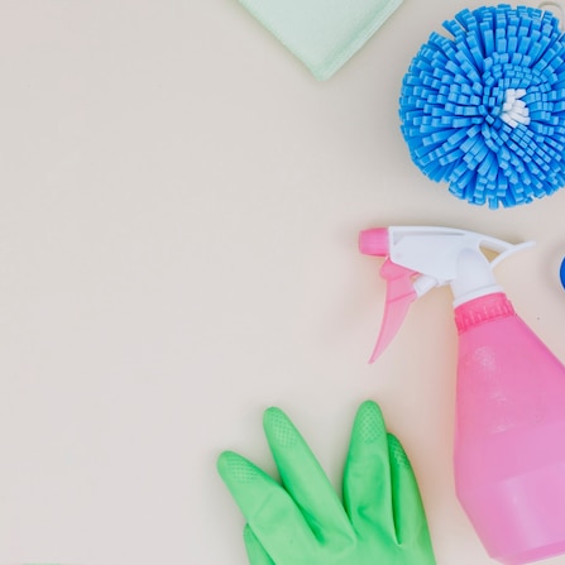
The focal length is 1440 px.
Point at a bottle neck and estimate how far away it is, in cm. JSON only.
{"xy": [482, 310], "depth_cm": 78.9}
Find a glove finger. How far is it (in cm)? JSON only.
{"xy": [369, 473], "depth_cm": 82.5}
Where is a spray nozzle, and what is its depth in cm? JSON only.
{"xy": [430, 267], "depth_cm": 80.0}
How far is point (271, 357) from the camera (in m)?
0.83
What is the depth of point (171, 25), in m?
0.84
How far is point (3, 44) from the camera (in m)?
0.84
